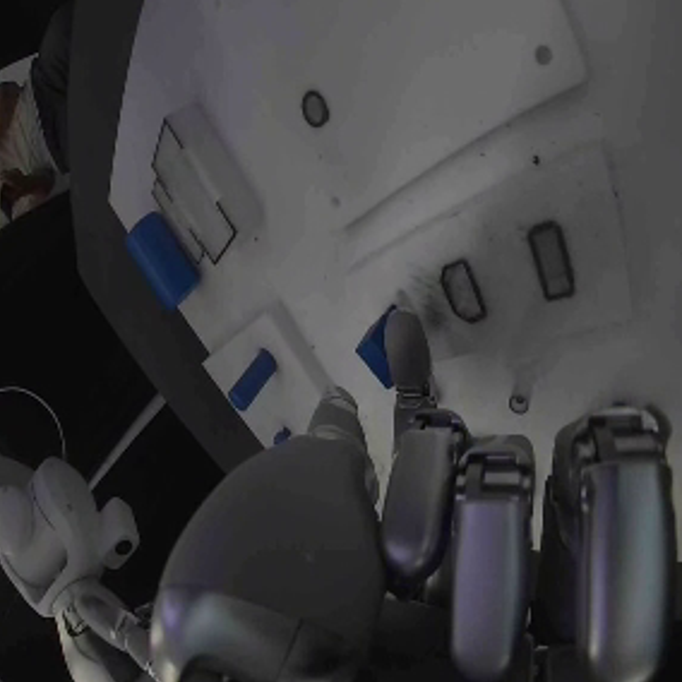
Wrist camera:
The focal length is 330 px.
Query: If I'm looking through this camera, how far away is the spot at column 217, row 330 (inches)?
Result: About 11.3 inches
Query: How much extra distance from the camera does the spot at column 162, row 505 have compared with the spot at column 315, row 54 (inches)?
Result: About 41.8 inches
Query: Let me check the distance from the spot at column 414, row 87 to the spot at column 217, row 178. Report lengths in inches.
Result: About 4.4 inches
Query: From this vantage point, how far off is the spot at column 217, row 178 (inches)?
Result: About 6.5 inches
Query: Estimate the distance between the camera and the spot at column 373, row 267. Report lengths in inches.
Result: About 5.9 inches
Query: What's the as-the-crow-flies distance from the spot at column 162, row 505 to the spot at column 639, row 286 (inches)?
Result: About 58.4 inches
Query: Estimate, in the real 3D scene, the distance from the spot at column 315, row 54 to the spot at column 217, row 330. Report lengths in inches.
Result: About 8.5 inches
